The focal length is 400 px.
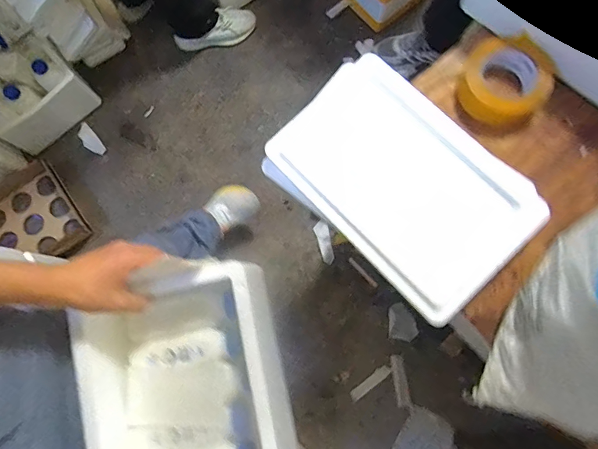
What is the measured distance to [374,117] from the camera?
59.0 centimetres

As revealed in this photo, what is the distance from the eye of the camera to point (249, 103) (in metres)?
1.261

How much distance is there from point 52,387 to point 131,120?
999 millimetres

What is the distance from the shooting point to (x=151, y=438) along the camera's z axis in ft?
1.721

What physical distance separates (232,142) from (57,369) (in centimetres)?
87.5

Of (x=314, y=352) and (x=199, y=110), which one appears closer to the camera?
(x=314, y=352)

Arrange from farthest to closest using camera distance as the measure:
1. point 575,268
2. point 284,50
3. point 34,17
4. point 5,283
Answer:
point 284,50 > point 34,17 > point 575,268 > point 5,283

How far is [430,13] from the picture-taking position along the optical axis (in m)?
1.109

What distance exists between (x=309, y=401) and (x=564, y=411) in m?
0.733

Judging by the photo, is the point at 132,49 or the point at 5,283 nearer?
the point at 5,283

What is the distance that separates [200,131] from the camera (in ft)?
4.117

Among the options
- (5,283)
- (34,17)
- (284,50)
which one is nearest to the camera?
(5,283)

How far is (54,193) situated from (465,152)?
1.187 metres

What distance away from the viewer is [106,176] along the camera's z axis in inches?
48.49

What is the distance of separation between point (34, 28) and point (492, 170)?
1.232 m

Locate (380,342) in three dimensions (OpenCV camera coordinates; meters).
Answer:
(0.227, 0.328, 1.103)

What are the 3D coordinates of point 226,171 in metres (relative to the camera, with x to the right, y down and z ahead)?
(-0.222, -0.163, 1.216)

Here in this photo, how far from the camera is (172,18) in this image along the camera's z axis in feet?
4.134

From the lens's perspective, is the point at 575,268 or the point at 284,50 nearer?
the point at 575,268

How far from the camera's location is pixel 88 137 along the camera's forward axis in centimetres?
125.7

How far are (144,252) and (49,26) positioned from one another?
1005 mm

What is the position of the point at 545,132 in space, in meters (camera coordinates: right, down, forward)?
(0.370, -0.138, 0.594)

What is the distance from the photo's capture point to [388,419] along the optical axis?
1.040 metres
